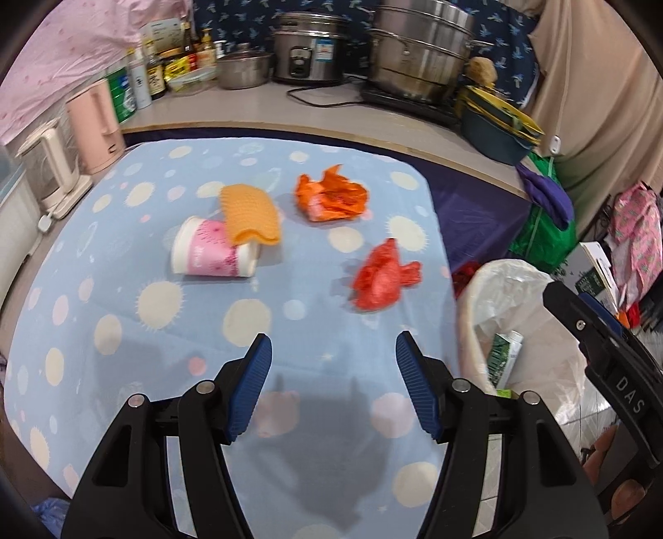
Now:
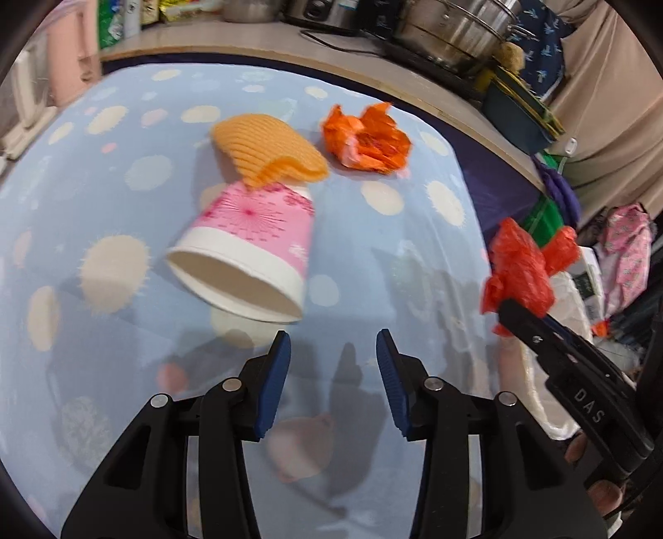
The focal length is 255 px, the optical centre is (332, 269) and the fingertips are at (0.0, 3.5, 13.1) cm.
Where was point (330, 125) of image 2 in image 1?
[298, 192]
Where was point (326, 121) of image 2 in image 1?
[296, 188]
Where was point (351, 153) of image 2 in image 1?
[314, 211]
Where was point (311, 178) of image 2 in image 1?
[270, 243]
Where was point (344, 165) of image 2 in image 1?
[311, 220]
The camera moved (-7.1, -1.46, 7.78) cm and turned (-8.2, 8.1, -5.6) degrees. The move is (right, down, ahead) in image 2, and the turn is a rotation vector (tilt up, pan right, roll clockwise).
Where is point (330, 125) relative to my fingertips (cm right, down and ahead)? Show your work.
In image 1: (298, 192)
Lens distortion: significant, but it mostly cancels in the depth
Corrected for the turn = (298, 192) rotated by (8.2, -8.1, 5.6) degrees = (268, 142)
Disparity in x = 268 - 330 = -62 px
Pixels from centre = 268 - 332 = -64 px
Depth = (focal length * move right - pixels from centre * move ahead) / disparity = (255 * (-7.1) - (-64) * 7.78) / (-62) = (-1810.5 - (-497.92)) / (-62) = -1312.58 / (-62) = 21.2 cm
Right of the camera ≈ -0.2 cm
Down from the camera ≈ -13.4 cm
Offset = (right, down, depth) - fingertips = (-0.2, -13.4, 21.2) - (0.0, 3.5, 13.1) = (-0.2, -16.9, 8.1) cm
Would closing now pinch that exact spot? no
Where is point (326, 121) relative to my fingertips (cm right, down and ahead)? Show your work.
In image 1: (296, 188)
Lens distortion: significant, but it mostly cancels in the depth
Corrected for the turn = (296, 188) rotated by (8.2, -8.1, 5.6) degrees = (266, 137)
Disparity in x = 266 - 326 = -60 px
Pixels from centre = 266 - 332 = -66 px
Depth = (focal length * move right - pixels from centre * move ahead) / disparity = (255 * (-7.1) - (-66) * 7.78) / (-60) = (-1810.5 - (-513.48)) / (-60) = -1297.02 / (-60) = 21.6 cm
Right of the camera ≈ -0.5 cm
Down from the camera ≈ -14.2 cm
Offset = (right, down, depth) - fingertips = (-0.5, -14.2, 21.6) - (0.0, 3.5, 13.1) = (-0.5, -17.7, 8.5) cm
Would closing now pinch that exact spot? no
